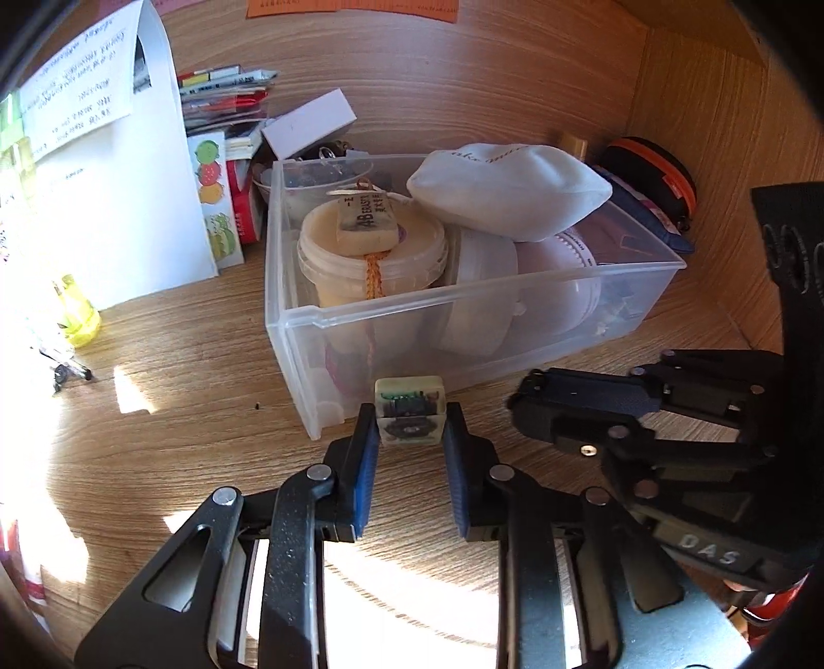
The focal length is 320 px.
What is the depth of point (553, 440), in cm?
11.0
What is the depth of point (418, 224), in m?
0.134
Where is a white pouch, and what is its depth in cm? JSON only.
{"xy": [516, 191], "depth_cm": 11.5}
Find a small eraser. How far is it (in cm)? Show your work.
Pixel: (367, 224)
Endpoints: (336, 228), (395, 217)
Span in the image = √((395 − 336)² + (228 − 217)²) = 60 px
Actual span ≈ 2.4 cm
Distance = focal length × actual span / span in the image = 320 × 2.4 / 60 = 12.8 cm
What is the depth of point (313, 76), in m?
0.217
